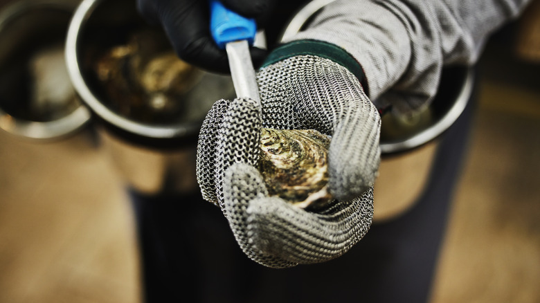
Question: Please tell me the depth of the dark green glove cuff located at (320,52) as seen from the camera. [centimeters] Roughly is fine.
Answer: 45

